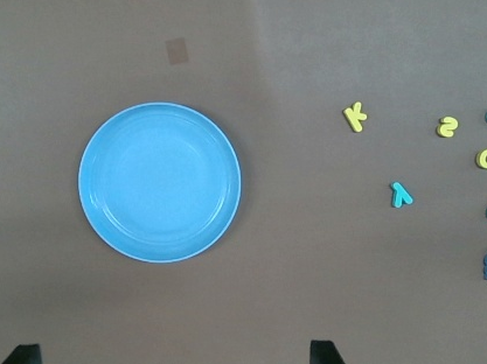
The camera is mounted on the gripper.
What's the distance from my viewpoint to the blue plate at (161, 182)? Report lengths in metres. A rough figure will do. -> 0.56 m.
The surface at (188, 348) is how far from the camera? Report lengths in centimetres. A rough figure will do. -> 60 cm.
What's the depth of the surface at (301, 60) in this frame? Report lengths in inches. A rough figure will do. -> 22 in.
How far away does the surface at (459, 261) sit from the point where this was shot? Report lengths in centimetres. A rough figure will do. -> 62 cm.
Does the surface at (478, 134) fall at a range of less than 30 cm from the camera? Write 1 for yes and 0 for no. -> 0
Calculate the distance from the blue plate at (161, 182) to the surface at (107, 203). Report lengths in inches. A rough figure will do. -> 3 in.
